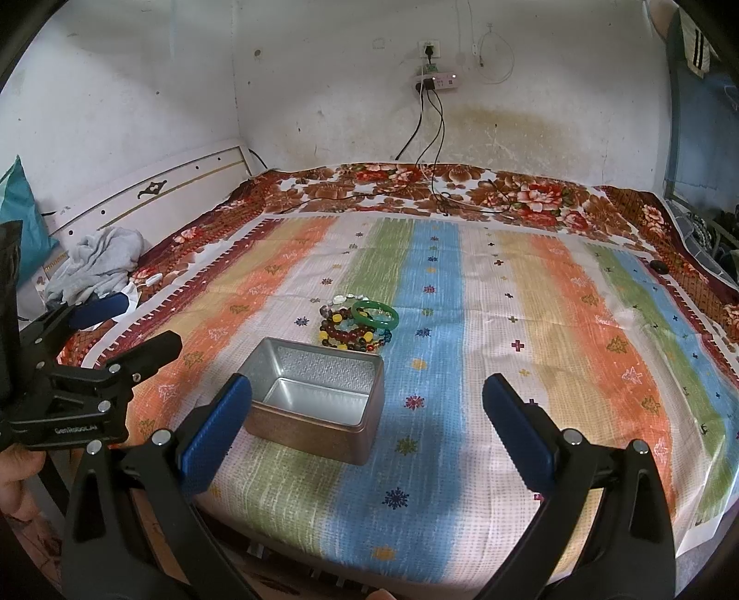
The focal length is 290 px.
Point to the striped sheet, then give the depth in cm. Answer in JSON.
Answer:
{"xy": [530, 323], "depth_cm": 39.8}

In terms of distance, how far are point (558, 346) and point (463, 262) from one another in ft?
0.885

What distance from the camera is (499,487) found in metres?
0.203

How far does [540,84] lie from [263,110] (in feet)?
4.134

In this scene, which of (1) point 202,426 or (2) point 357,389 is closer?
(1) point 202,426

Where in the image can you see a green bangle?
(375, 315)

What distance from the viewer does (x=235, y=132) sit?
115.2 centimetres

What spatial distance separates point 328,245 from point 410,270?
0.739 feet

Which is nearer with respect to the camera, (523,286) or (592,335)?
(592,335)

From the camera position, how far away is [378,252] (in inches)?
24.22

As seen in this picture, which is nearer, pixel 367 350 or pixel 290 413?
pixel 290 413

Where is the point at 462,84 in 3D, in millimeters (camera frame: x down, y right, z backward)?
(-847, 366, -834)

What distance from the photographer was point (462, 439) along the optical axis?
25.3 centimetres

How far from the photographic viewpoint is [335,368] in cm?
30.7

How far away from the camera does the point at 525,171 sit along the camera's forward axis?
961 mm

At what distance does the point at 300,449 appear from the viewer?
25.5 centimetres

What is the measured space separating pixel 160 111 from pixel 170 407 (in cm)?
116.6

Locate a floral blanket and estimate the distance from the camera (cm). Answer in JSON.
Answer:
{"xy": [508, 194], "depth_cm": 87.2}

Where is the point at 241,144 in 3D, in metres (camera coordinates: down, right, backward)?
(-0.794, -0.656, -1.189)

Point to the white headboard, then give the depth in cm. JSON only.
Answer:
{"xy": [153, 194], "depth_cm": 78.5}

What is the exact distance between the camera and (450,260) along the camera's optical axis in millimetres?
569
